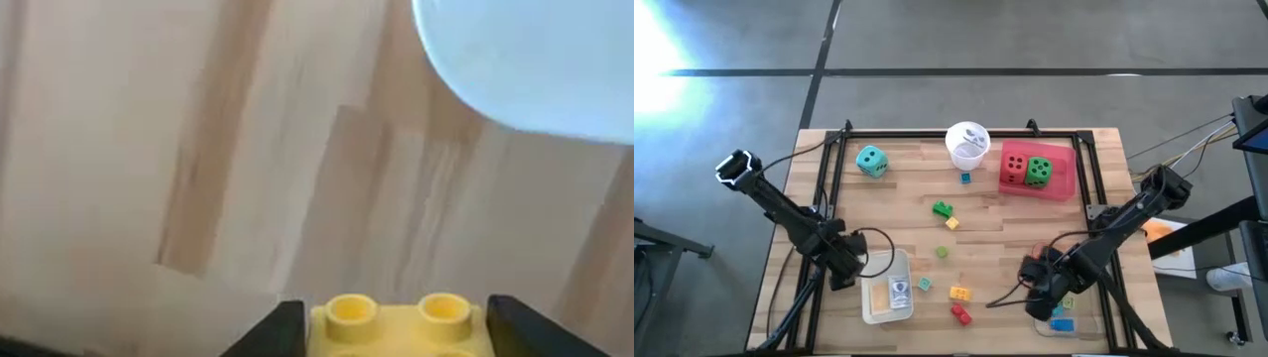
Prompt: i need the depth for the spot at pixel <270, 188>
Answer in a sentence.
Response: Its depth is about 19.3 cm.

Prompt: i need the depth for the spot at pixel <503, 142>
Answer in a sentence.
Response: Its depth is about 18.3 cm.

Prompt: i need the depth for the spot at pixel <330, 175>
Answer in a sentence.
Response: Its depth is about 19.1 cm.

